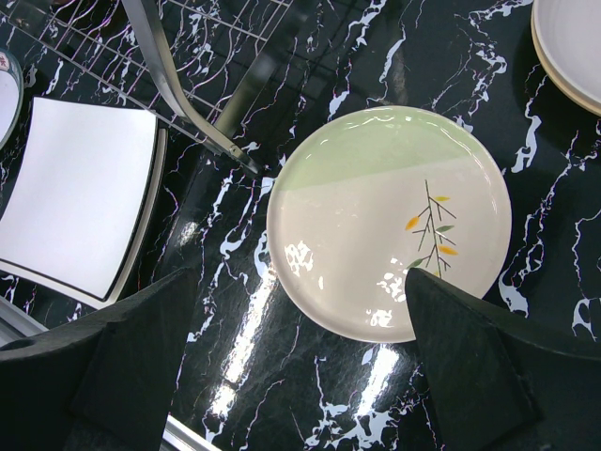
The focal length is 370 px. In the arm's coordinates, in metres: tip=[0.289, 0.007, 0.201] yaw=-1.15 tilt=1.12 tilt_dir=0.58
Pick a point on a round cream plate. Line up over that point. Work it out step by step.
Round cream plate: at (391, 190)
Where the gripper would land: (366, 297)
Offset right in the image ≈ 0.026 m
Offset up in the image ≈ 0.093 m
Image right, in the arm's axes = (cos(yaw), sin(yaw)) = (cos(-1.15), sin(-1.15)) = (0.408, -0.913)
Image up, in the arm's axes = (-sin(yaw), cos(yaw)) = (0.913, 0.408)
Move = offset right × image right + offset up × image up = 0.026 × (0.408, -0.913) + 0.093 × (0.913, 0.408) = (0.096, 0.014) m
Target = tip + move = (0.289, 0.007) + (0.096, 0.014) = (0.385, 0.021) m
Length of the move = √(0.096² + 0.014²) = 0.097 m
Lined up to begin with (within 0.02 m)? 0.097 ≥ 0.02, so no
